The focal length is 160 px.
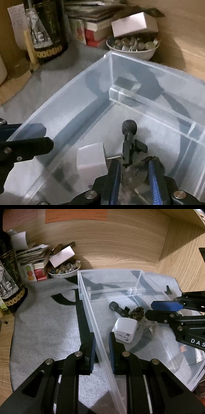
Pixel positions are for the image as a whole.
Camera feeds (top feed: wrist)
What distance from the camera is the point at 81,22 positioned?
0.957 feet

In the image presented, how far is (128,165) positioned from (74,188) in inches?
2.69

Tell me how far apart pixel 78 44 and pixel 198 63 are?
266 mm

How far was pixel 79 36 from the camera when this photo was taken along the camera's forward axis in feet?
1.07

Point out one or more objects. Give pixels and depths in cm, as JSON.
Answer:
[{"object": "dark wine bottle", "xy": [44, 12], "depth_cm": 24.0}, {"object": "white plug adapter", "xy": [91, 160], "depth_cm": 14.3}, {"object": "small black clip-on microphone", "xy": [129, 135], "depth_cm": 17.9}, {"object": "dark pine cone", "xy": [139, 172], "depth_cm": 14.4}]

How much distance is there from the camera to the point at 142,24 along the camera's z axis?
26.0 cm

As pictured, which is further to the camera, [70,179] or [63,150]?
[63,150]

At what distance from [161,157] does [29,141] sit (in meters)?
0.15

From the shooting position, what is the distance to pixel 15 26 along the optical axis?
14.26 inches

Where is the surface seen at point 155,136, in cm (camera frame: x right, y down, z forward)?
(6.8, 4.4, 19.6)

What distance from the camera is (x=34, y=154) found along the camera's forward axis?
132 millimetres

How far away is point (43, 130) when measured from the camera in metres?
0.16

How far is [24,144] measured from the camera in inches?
4.94

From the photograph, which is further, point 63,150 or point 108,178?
point 63,150

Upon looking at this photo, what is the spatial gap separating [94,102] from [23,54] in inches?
14.00

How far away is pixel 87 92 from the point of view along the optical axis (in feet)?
0.67

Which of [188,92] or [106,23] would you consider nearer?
[188,92]

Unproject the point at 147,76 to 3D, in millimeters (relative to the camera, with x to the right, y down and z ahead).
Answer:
(55, -33, 191)
